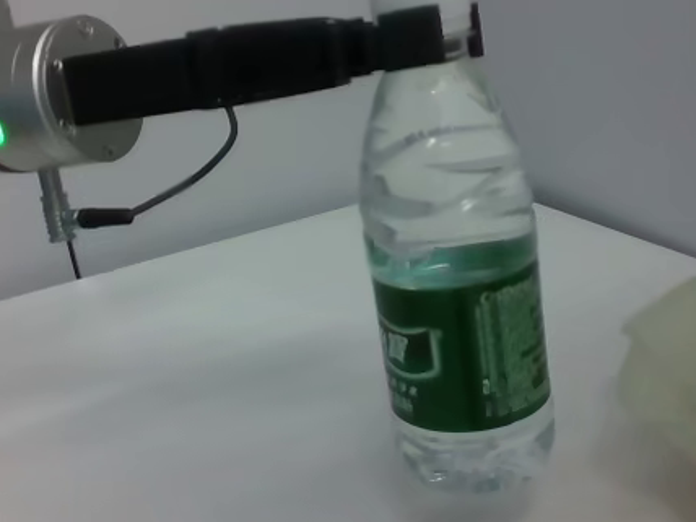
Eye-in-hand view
Question: I need to know: is the spot at pixel (x=552, y=127) nearer the camera than the bottle located at (x=465, y=329) is? Answer yes or no.
Answer: No.

Question: The spot at pixel (x=155, y=371) to the spot at pixel (x=529, y=327), how far in centimeters? A rough figure will do.
Answer: 30 centimeters.

Question: Work out how far the spot at pixel (x=652, y=122) is from the camera's viewpoint. Use centimeters. A rough figure will do.
Answer: 65 centimeters.

Question: depth from camera for the spot at pixel (x=155, y=371)
Use centimeters. A rough figure will do.
Answer: 59 centimeters.

Question: Along the viewing direction, how far away is the spot at pixel (x=529, y=327) in centimeters? A rough figure will do.
Answer: 34 centimeters.

Question: Give the depth of the spot at pixel (x=537, y=405) relative to the camera. Use centimeters. A rough figure will do.
Answer: 36 centimeters.

